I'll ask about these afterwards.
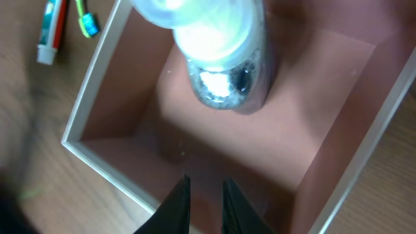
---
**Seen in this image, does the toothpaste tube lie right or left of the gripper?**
Left.

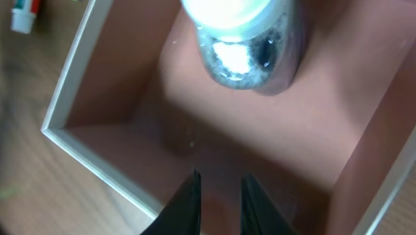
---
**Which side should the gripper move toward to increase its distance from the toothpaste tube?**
Right.

